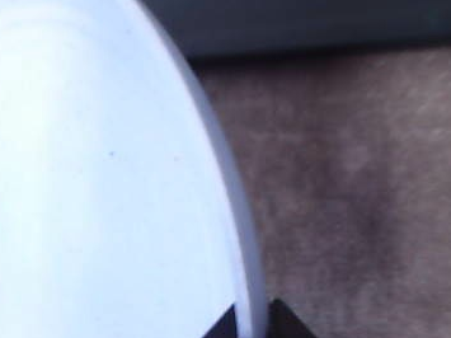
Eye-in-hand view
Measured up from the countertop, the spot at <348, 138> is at 0.00 m.
